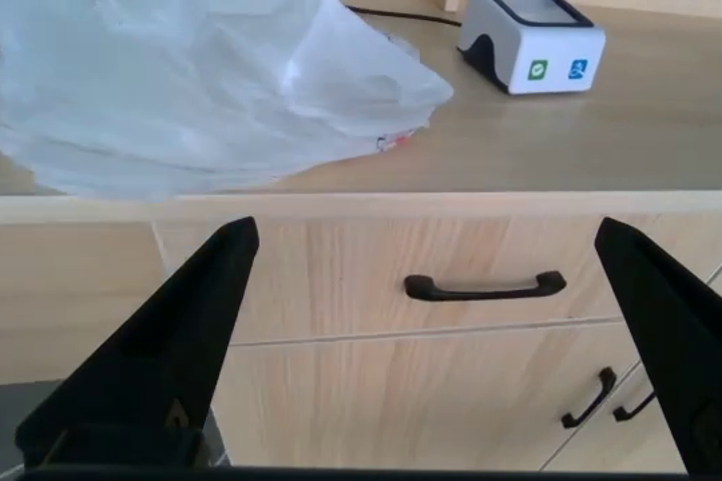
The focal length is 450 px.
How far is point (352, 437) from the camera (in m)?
0.471
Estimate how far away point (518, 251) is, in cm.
31.1
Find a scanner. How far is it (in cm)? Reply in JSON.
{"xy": [528, 50], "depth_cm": 34.8}
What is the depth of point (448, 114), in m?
0.345
